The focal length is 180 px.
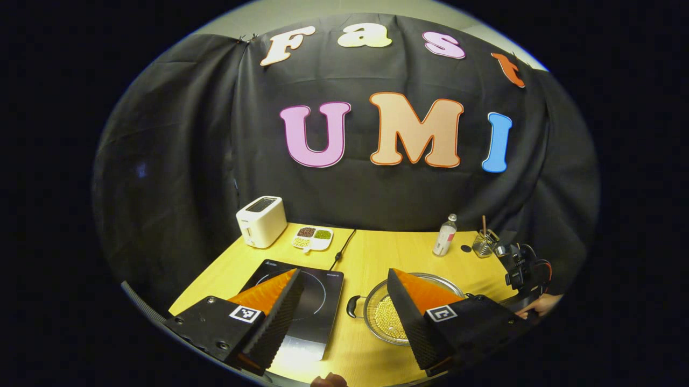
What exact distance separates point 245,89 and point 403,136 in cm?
77.4

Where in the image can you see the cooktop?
(301, 301)

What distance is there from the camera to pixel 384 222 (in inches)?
27.79

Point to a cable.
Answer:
[344, 244]

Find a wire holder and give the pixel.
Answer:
[484,243]

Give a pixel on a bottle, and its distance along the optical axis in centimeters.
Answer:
(444,235), 49.4 centimeters

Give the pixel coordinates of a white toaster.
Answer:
(262, 220)

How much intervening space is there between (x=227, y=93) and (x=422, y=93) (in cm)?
89.1

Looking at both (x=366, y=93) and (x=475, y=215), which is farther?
(x=475, y=215)

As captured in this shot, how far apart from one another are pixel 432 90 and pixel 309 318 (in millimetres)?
847

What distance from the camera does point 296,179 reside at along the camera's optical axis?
2.319ft

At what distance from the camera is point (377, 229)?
728 millimetres

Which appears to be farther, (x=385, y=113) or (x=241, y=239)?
(x=241, y=239)

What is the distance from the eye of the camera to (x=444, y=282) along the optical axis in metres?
0.352

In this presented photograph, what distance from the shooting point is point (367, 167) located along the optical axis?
24.34 inches

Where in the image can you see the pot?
[385,317]

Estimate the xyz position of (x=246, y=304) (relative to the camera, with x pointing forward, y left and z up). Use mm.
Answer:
(76, 63, -78)

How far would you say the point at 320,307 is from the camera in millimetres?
328

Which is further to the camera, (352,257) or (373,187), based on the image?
(373,187)

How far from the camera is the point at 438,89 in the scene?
425 millimetres

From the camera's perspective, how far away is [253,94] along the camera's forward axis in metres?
0.578

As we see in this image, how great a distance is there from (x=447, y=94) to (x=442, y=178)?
0.364m

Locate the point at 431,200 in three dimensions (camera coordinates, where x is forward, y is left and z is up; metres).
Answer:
(0.623, -0.344, -0.015)
